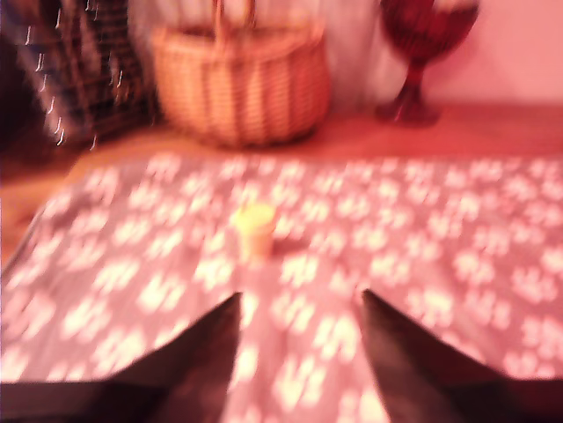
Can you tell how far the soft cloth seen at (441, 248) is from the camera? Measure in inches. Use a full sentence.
Along the camera's viewing axis, the soft cloth seen at (441, 248) is 13.7 inches out.

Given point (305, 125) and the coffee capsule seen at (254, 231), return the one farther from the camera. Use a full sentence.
Between point (305, 125) and the coffee capsule seen at (254, 231), the object deeper in the scene is point (305, 125).

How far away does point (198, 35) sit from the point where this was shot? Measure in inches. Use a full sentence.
The range from the camera to point (198, 35) is 20.8 inches.

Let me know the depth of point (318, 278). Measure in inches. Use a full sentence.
From the lens, point (318, 278) is about 12.5 inches away.

